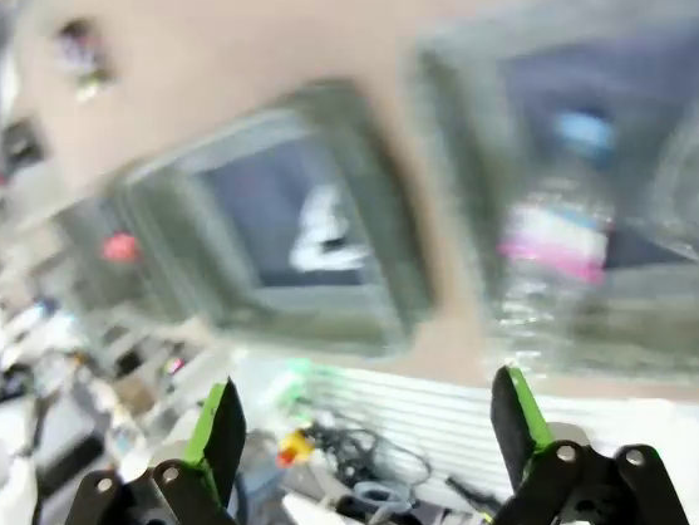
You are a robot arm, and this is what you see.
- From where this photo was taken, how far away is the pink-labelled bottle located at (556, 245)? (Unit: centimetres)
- 24.1 cm
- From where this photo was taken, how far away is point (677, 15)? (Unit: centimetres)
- 18.4 cm
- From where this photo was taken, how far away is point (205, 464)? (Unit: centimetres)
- 10.2 cm
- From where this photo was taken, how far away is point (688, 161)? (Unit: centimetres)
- 22.6 cm
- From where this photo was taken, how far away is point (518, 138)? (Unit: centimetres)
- 28.7 cm
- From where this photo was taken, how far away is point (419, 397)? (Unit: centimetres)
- 72.6 cm
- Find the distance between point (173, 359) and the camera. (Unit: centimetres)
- 245.1 cm
